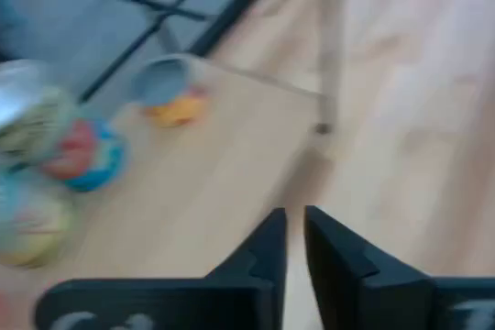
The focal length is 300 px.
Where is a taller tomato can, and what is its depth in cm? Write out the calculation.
Pixel: (27, 119)
Edge pixels: (20, 164), (66, 91)
Apparent size = √((66 - 20)² + (164 - 91)²) = 86 px
Actual size ≈ 6.4 cm
Distance from the camera = focal length · actual size / apparent size = 300 · 6.4 / 86 = 22.3 cm
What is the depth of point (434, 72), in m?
0.326
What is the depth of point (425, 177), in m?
0.275
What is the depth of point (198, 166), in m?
0.274
